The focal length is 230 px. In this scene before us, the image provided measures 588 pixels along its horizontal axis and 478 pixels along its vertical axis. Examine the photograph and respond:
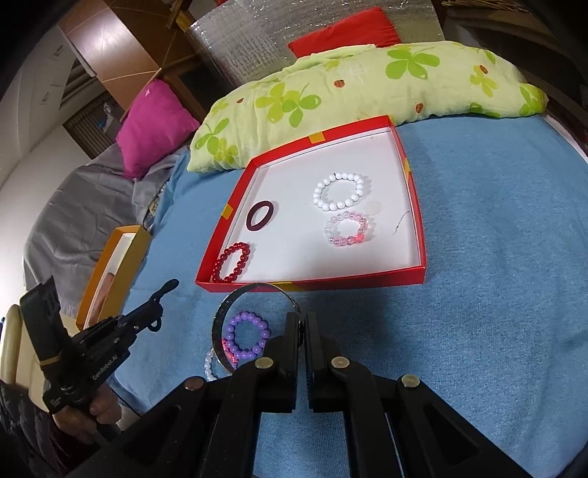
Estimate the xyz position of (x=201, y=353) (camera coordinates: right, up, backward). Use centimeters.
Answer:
(-12.0, -11.7, -24.4)

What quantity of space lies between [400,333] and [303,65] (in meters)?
0.79

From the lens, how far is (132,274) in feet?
1.61

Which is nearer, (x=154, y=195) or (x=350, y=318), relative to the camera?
(x=350, y=318)

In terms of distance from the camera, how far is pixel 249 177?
15.44 inches

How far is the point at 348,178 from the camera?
0.27 m

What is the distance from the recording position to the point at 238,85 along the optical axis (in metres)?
0.81

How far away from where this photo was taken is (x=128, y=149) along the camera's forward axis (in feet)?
2.12

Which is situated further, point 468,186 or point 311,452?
point 468,186

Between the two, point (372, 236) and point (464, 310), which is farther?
point (372, 236)

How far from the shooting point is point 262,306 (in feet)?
0.78

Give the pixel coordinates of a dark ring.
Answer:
[260, 215]

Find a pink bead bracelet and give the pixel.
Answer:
(347, 229)

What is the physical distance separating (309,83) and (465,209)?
0.35 meters

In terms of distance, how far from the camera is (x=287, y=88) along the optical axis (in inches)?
14.13

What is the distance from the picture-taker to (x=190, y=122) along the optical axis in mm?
657

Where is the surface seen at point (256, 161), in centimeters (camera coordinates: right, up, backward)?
(-8.0, 18.7, -40.1)

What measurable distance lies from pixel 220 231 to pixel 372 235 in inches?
8.64

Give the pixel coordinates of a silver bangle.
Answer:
(235,305)

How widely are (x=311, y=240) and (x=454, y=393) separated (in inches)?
8.16

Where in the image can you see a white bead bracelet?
[340, 190]

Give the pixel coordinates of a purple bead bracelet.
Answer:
[247, 335]

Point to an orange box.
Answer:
[118,265]
